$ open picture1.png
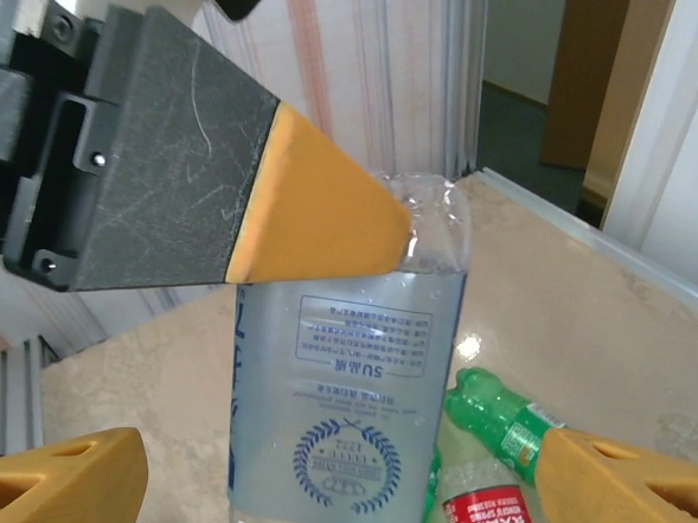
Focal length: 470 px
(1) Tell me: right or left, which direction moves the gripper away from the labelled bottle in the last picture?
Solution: left
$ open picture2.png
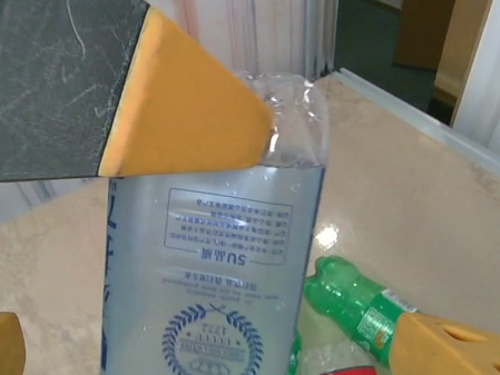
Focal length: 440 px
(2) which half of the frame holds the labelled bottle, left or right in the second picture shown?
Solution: right
